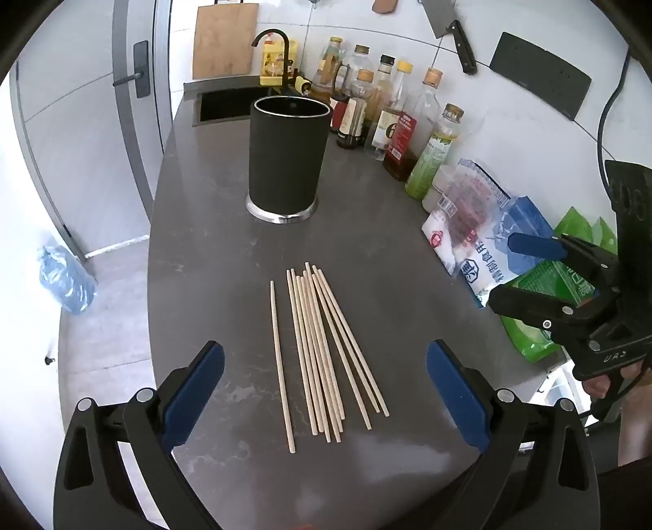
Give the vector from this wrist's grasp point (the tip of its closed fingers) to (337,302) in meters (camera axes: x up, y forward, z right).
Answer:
(-0.001, 0.172, 0.013)

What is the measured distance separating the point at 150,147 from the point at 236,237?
3.567 ft

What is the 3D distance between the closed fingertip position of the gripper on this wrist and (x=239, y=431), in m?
0.159

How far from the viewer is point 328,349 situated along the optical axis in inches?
10.33

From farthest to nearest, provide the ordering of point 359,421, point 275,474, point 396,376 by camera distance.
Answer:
1. point 396,376
2. point 359,421
3. point 275,474

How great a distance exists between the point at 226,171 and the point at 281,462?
463 mm

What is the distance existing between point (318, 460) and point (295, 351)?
12.0 cm

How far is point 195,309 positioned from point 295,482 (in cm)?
21.5

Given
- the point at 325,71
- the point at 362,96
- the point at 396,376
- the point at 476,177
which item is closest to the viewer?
the point at 396,376

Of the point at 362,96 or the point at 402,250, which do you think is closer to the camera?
the point at 402,250

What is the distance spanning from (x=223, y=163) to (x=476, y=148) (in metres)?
0.484

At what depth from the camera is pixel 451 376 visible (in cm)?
8.3

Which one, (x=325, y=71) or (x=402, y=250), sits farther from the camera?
(x=325, y=71)

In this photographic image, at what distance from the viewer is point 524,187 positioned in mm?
298

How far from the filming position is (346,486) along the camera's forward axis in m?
0.180

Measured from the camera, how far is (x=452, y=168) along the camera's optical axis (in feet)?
1.267

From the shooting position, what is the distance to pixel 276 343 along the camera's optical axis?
0.842 ft

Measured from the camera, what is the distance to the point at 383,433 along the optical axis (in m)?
0.218

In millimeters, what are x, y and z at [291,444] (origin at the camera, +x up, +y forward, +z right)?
(-163, 197, -34)

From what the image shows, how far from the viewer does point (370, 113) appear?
19.09 inches

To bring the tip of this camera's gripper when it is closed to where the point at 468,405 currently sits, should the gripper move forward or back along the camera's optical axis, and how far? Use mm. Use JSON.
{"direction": "back", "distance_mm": 63}

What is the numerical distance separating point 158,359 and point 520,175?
0.563 metres

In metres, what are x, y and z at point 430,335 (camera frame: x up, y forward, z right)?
(-0.080, 0.298, 0.132)

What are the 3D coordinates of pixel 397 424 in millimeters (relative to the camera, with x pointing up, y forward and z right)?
(-161, 226, 75)

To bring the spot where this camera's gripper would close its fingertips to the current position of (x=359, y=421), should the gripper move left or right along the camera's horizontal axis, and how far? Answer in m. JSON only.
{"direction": "right", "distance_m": 0.033}

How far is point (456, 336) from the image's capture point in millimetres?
303
